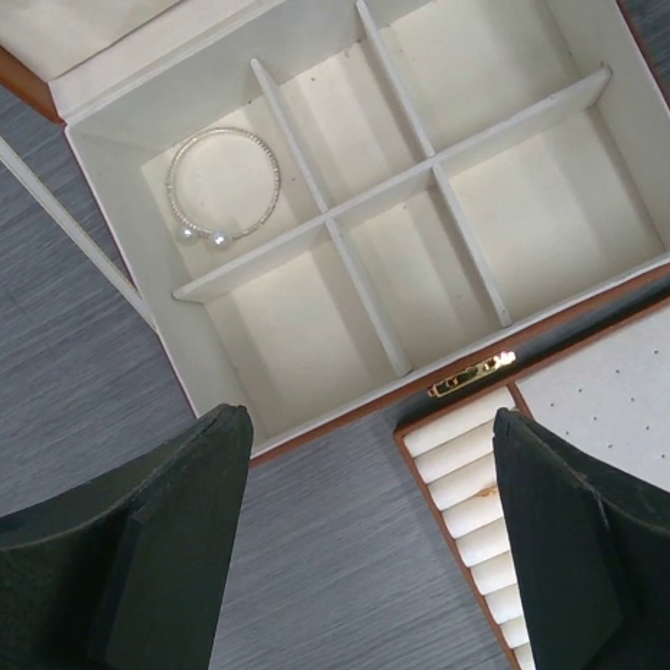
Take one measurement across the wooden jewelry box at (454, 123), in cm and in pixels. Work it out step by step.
Physical size ≈ 22.1 cm
Opposite edges: (131, 275), (633, 39)
Size in the image = √((633 - 131)² + (275 - 39)²) = 555 px
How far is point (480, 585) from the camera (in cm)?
26.7
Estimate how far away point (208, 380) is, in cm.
26.0
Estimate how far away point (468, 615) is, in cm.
29.0
